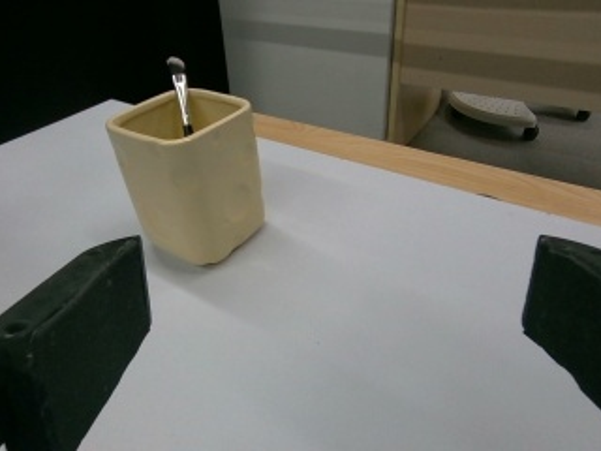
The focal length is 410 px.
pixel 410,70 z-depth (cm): 140
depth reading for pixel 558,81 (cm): 117
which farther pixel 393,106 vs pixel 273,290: pixel 393,106
